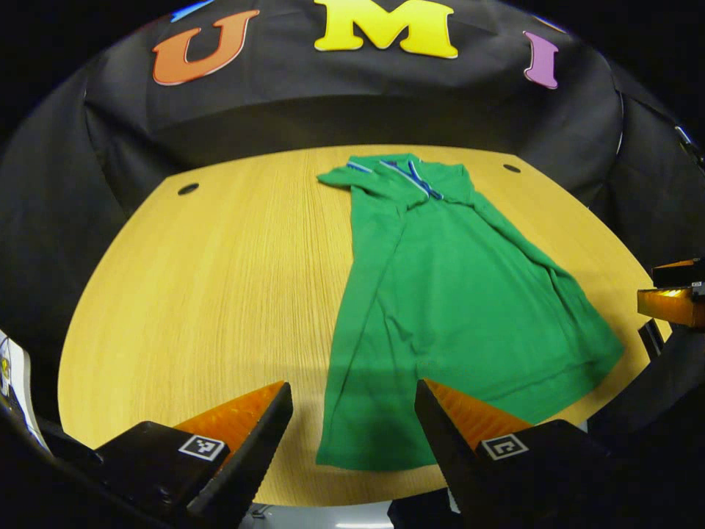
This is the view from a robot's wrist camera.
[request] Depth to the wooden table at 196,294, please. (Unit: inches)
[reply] 8.3 in from the camera.
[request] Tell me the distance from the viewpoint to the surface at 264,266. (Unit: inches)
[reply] Somewhere near 9.4 in.
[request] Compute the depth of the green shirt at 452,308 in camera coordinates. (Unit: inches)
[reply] It's 7.9 in away.
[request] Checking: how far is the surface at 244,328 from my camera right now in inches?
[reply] The camera is 7.4 in from the surface at 244,328.
